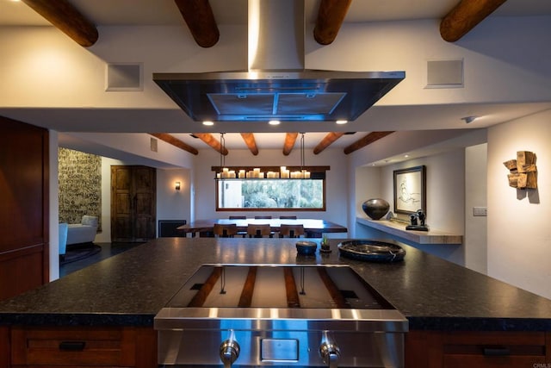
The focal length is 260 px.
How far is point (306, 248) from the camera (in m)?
1.876
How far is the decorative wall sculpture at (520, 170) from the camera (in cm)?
223.0
